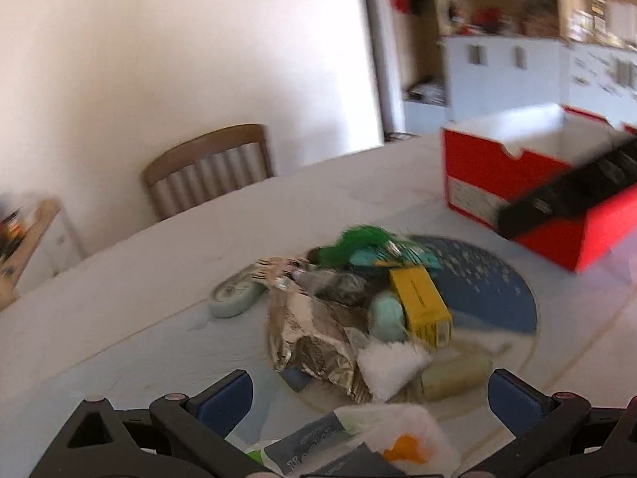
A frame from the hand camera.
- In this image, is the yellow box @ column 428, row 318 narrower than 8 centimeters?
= Yes
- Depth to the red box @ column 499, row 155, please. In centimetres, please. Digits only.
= 35.5
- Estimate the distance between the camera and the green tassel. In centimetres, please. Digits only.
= 33.5
